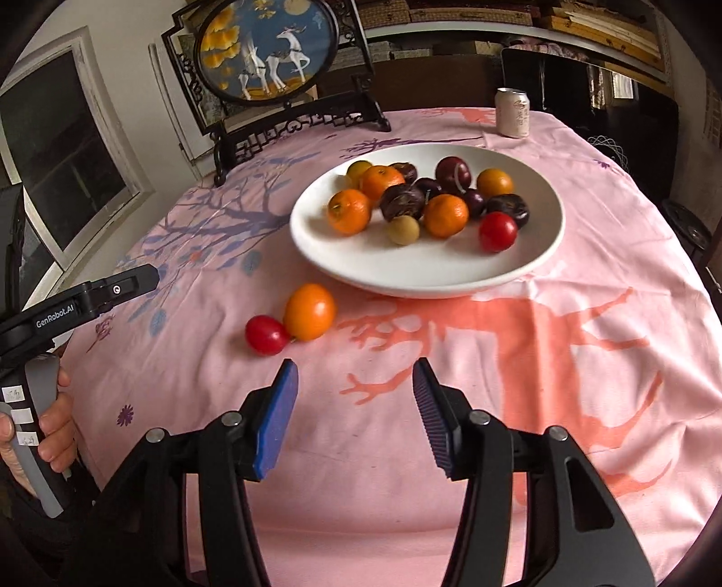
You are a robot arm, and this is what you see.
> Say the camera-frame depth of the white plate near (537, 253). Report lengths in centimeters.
16
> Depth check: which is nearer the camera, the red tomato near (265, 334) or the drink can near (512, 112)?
red tomato
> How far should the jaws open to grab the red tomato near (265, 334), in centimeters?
3
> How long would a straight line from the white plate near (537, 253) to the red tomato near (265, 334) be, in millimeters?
196
